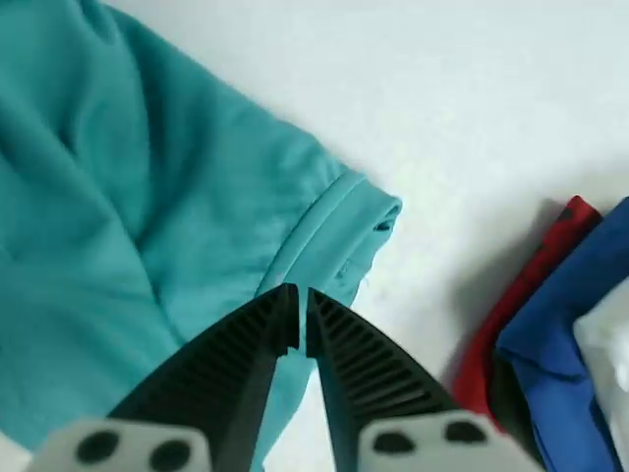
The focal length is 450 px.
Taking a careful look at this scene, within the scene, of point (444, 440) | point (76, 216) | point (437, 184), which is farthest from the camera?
point (437, 184)

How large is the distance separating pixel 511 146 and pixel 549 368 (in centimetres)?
11.8

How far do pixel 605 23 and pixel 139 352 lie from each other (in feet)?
1.043

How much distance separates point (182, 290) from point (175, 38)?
0.381ft

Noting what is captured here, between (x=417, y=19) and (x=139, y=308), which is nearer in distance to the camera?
(x=139, y=308)

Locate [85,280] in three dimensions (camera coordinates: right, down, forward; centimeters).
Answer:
(-9.6, 2.2, 19.3)

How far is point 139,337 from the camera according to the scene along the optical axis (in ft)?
0.651

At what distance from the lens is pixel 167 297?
0.201 metres

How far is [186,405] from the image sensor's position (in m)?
0.085

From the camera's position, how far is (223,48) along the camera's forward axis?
212mm

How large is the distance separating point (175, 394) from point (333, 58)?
0.609 ft

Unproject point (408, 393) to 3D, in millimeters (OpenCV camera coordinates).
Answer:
(19, 32, 88)

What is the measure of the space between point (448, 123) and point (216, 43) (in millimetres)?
125

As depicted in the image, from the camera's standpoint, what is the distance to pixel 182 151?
202mm

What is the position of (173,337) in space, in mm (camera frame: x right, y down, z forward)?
(-61, 49, 201)

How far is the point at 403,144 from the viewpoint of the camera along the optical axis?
0.232 meters

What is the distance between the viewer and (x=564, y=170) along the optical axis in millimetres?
256

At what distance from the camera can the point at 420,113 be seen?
0.235 metres

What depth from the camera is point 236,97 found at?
0.208 m

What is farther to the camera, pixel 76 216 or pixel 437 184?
pixel 437 184

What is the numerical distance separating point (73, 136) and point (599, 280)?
24.8cm

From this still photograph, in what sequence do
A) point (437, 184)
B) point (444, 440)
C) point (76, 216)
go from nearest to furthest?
point (444, 440) < point (76, 216) < point (437, 184)

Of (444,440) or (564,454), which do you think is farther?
(564,454)
